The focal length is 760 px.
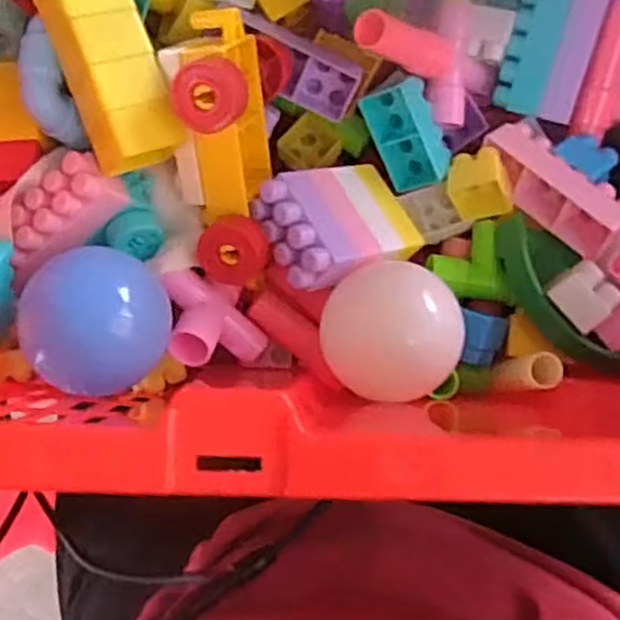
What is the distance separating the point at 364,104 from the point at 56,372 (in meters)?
0.178

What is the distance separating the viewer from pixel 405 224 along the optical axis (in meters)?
0.342

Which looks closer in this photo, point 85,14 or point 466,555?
point 85,14

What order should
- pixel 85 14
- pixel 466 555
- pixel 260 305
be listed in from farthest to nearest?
pixel 466 555, pixel 260 305, pixel 85 14

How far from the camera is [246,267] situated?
1.025 ft

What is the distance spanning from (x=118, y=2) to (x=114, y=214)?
0.083 metres

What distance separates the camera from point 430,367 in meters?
0.311

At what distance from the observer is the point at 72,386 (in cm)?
28.7

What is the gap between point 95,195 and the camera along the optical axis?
1.009 ft

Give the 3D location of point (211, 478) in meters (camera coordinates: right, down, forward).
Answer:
(-0.028, 0.048, 0.217)

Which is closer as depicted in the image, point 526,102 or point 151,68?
point 151,68

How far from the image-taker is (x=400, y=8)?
1.058 feet

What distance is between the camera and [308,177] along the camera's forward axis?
321 mm

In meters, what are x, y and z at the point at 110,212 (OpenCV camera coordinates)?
(-0.084, -0.041, 0.315)

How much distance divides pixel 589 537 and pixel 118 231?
0.290 m

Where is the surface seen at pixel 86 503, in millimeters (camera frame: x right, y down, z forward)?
(-129, 111, 435)

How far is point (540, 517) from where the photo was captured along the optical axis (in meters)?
0.410

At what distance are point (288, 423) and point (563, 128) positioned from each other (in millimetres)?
222

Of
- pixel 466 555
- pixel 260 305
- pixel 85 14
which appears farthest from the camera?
pixel 466 555

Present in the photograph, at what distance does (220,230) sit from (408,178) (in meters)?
0.102

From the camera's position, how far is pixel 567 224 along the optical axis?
0.338 m

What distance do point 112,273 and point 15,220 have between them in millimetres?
55
